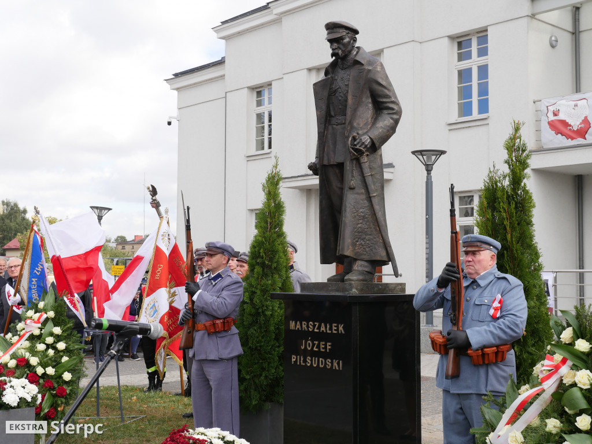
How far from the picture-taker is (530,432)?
285cm

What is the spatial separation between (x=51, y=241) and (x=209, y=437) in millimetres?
4620

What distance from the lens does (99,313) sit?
27.0ft

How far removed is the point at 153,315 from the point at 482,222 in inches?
177

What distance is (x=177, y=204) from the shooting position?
23938 millimetres

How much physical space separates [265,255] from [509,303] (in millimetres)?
2844

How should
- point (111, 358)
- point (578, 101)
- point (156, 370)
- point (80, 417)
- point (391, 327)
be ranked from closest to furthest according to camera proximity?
point (111, 358), point (391, 327), point (80, 417), point (156, 370), point (578, 101)

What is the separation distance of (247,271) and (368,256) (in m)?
2.15

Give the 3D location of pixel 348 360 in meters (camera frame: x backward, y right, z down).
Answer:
(-4.50, 0.37, 0.96)

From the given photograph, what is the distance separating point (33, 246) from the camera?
323 inches

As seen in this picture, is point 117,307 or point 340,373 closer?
point 340,373

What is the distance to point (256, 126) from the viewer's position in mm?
20859

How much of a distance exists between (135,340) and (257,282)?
29.3ft

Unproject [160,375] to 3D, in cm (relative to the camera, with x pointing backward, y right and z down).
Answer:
(-808, -169, 192)

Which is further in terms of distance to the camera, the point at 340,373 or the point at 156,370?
the point at 156,370

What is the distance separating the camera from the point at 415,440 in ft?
15.7

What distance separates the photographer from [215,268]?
20.3ft

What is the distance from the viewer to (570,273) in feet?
47.3

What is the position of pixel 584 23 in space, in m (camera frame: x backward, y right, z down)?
(-14.90, 6.65, -4.57)

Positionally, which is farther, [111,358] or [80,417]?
[80,417]

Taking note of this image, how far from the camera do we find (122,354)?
14.3m

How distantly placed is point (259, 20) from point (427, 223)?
10519 millimetres

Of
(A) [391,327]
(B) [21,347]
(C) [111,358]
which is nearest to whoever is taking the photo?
(C) [111,358]
